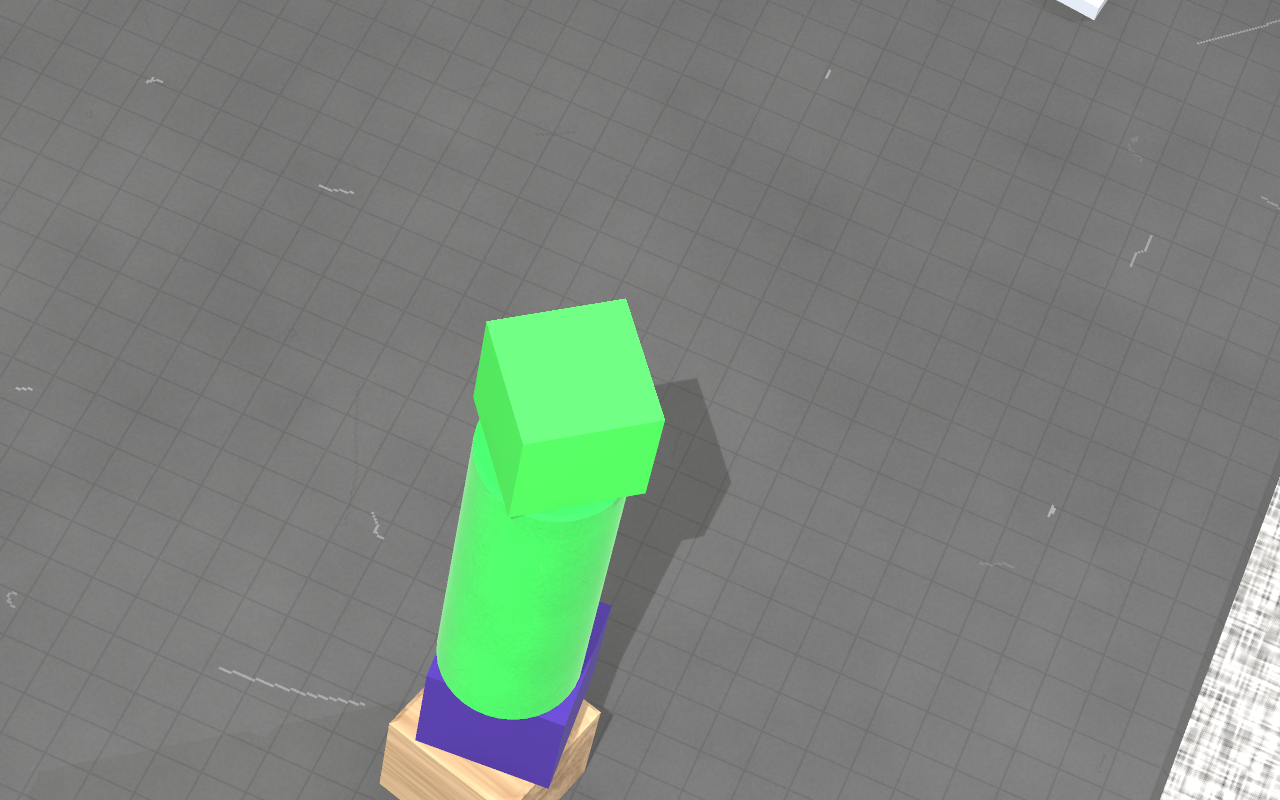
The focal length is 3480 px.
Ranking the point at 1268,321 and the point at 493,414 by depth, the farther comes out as the point at 1268,321.
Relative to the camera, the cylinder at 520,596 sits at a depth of 0.636 meters.
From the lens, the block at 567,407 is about 0.594 meters away.
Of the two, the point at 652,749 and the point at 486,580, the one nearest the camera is the point at 486,580.
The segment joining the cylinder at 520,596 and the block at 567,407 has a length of 0.055 meters.
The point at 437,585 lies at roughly 0.760 meters from the camera.
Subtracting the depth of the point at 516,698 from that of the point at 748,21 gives 0.183 meters.
